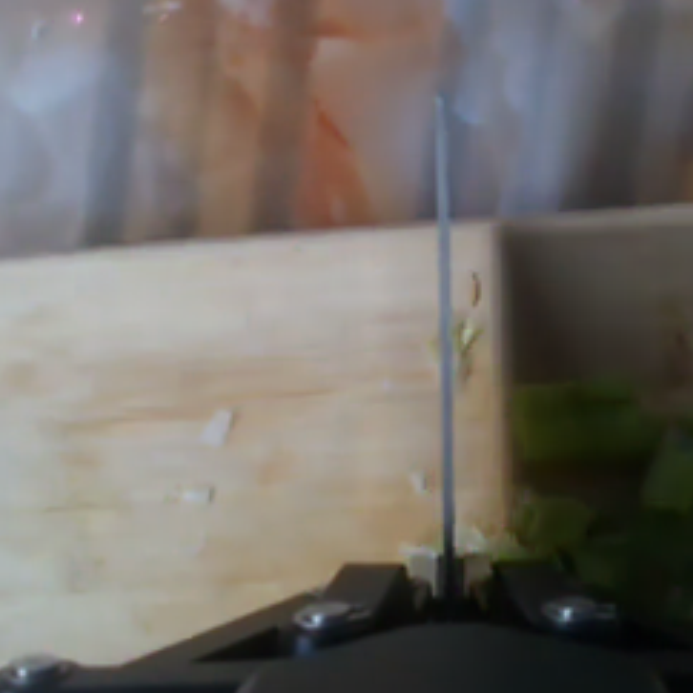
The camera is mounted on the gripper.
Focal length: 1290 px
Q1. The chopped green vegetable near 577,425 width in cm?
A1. That'd be about 1.7 centimeters.

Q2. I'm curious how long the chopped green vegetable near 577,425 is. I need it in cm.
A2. Approximately 3.2 centimeters.

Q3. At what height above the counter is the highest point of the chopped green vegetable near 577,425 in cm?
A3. Its top is 2.8 centimeters up.

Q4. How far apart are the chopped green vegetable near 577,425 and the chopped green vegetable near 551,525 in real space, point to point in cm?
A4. 2.2 centimeters

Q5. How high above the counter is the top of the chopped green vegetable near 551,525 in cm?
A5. It reaches 3.1 centimeters.

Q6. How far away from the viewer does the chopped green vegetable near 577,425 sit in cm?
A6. It's about 28.0 centimeters away.

